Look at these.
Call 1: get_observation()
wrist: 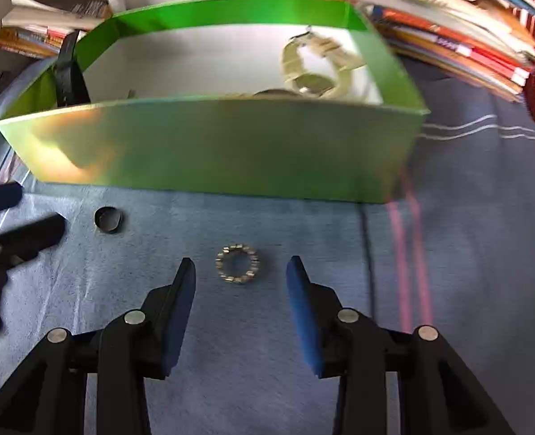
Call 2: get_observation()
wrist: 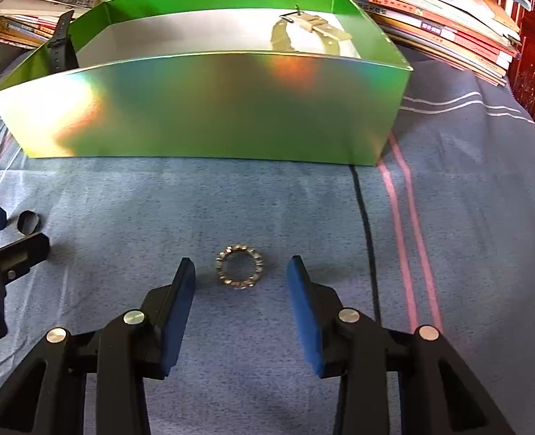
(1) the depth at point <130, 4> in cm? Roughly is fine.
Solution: 22cm.
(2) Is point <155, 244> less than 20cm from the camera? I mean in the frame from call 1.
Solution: Yes.
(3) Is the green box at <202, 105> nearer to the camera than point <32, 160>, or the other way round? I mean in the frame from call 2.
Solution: The green box at <202, 105>.
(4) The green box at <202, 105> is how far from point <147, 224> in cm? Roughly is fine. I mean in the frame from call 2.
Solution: 7cm.
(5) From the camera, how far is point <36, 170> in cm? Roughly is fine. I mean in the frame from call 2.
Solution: 16cm.
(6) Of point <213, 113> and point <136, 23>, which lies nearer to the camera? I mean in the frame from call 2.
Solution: Point <213, 113>.
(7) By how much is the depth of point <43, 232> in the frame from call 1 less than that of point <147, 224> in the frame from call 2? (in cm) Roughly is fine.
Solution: 4cm.
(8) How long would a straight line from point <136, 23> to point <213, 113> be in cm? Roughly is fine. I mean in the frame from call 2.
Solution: 24cm.
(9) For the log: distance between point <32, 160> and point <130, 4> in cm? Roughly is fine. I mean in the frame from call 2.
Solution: 21cm.
